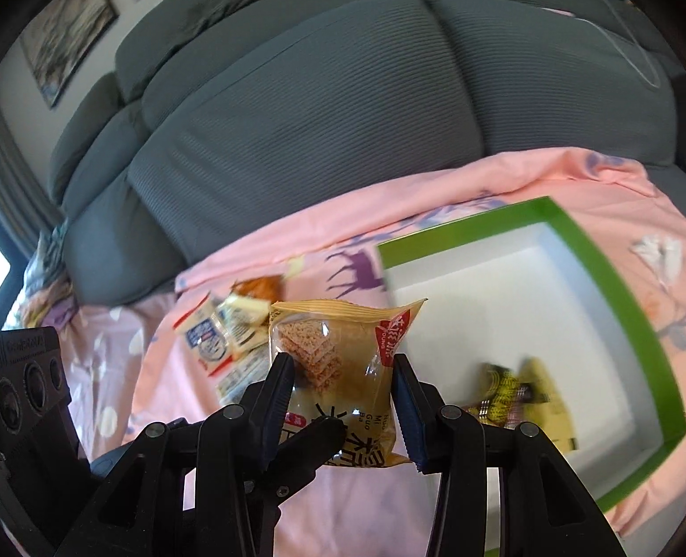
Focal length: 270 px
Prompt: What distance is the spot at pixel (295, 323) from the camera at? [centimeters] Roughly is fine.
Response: 12

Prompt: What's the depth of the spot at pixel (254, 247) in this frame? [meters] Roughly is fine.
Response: 0.48

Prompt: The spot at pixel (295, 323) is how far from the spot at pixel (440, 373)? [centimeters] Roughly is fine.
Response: 16

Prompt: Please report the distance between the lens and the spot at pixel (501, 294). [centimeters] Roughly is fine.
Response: 25

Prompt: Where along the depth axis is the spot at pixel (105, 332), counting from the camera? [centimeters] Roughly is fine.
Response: 56

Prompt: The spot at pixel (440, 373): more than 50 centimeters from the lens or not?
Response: No.

